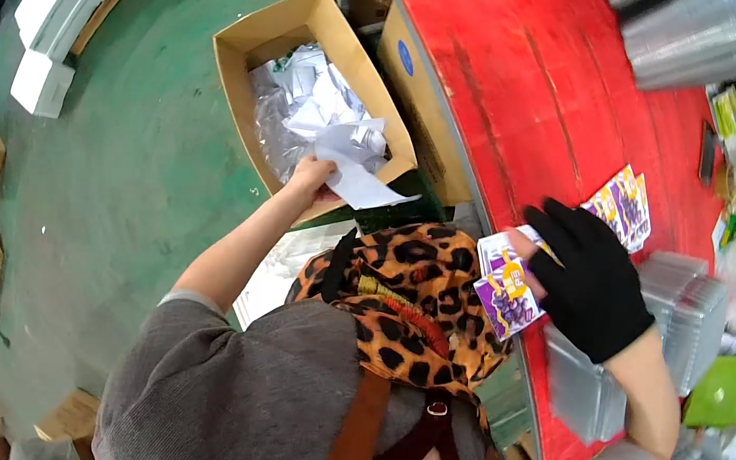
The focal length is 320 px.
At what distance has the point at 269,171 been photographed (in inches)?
35.79

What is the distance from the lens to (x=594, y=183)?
42.1 centimetres

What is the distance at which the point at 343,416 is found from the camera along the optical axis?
18.7 cm

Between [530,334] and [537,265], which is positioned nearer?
[537,265]

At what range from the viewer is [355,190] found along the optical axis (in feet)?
1.665

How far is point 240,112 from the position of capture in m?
0.874

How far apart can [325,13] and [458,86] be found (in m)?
0.734

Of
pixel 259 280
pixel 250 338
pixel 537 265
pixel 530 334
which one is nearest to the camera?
pixel 250 338

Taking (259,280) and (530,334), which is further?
(259,280)

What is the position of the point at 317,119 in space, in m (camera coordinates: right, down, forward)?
(-0.184, -0.392, 1.102)

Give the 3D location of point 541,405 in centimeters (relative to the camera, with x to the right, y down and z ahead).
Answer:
(31.8, 33.8, 47.5)

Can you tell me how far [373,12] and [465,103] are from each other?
92.8cm

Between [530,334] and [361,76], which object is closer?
[530,334]

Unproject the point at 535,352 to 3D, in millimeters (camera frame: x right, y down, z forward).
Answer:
(270, 206, 448)

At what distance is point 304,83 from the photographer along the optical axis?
1072 mm

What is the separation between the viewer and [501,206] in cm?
40.7

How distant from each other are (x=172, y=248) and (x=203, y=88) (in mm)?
737

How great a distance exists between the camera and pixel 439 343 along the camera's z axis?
0.504 meters

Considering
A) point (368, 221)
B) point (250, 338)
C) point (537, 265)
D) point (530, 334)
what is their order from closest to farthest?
point (250, 338) < point (537, 265) < point (530, 334) < point (368, 221)

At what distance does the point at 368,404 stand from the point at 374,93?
89.9 cm

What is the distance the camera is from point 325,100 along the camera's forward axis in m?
1.079

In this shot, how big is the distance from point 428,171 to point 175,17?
145.3 cm

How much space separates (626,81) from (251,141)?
3.105 feet
